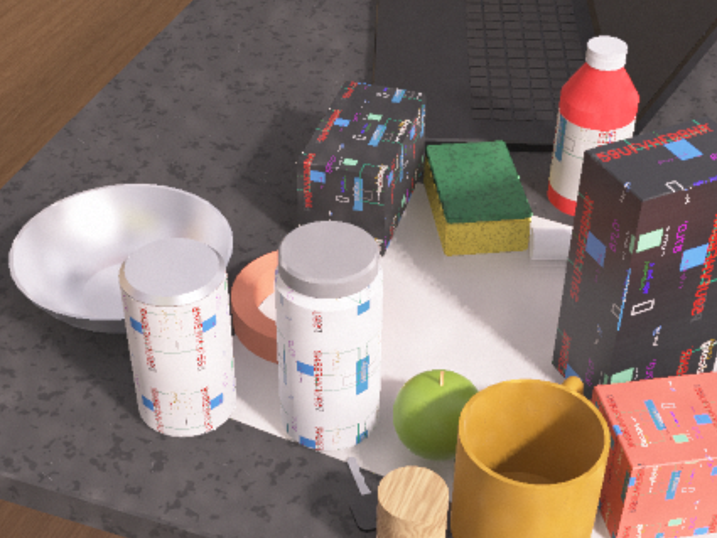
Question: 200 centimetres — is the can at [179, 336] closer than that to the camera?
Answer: yes

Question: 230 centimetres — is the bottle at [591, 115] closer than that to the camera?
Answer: yes

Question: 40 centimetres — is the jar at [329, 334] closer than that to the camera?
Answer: no

